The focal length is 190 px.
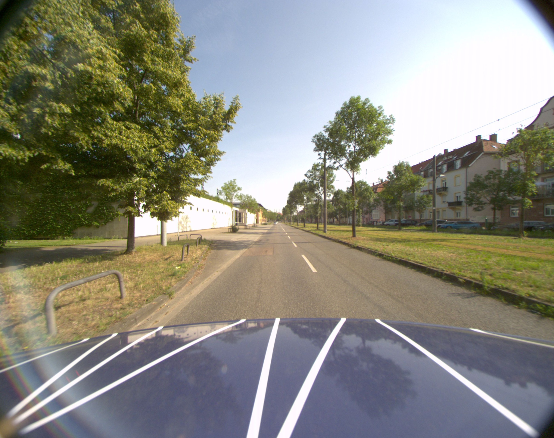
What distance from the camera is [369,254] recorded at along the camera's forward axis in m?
8.66

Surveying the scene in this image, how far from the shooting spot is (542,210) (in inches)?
1073

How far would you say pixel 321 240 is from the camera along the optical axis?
15564mm

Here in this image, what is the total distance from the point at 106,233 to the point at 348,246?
19457 mm

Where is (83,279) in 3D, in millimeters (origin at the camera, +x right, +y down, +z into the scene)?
(-5318, 1591, 5319)

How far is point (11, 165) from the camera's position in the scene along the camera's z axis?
10.9 feet

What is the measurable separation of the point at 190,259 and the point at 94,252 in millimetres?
6598

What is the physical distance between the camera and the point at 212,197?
39041 millimetres

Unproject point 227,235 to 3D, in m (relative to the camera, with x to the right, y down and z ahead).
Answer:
(-5.70, 1.64, 22.07)

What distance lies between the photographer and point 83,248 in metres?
11.4

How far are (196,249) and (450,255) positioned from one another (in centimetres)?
1143

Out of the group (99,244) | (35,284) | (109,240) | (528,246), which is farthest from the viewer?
(109,240)

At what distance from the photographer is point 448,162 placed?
42.6 metres

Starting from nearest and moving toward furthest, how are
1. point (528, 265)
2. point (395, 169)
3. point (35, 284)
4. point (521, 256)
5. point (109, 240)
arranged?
point (35, 284) < point (528, 265) < point (521, 256) < point (109, 240) < point (395, 169)

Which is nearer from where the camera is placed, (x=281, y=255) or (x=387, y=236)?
(x=281, y=255)

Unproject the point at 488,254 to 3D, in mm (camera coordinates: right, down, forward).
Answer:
(8364, 1336, 7727)

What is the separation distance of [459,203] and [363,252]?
4480 centimetres

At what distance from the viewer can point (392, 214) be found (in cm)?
6348

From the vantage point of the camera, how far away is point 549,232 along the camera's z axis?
18347mm

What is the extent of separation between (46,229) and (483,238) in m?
34.2

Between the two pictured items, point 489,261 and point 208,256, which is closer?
point 489,261

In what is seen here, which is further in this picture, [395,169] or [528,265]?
[395,169]

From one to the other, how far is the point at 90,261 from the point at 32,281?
277cm
